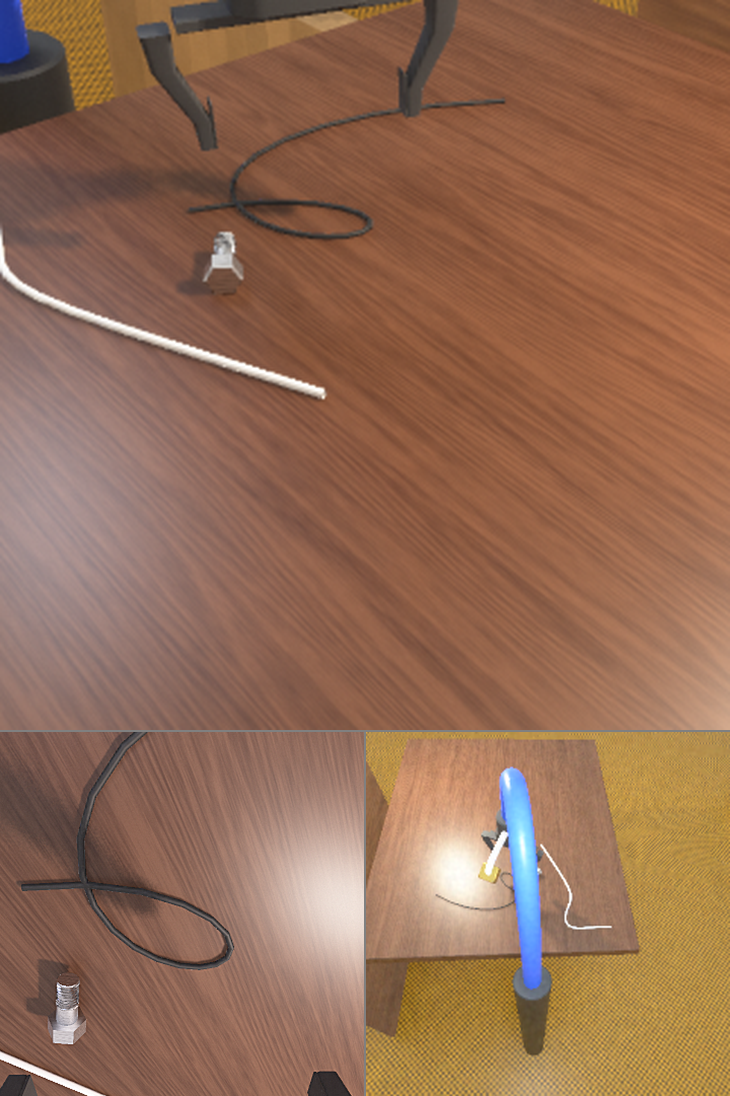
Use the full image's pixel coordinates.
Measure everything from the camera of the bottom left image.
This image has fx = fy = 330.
1. The bolt located at [67, 1012]: left or right of the hand?
I'm going with left.
2. How far must I push the gripper forward so the fingertips line up with the bolt located at [67, 1012]? No need to be exact.
5 cm forward.
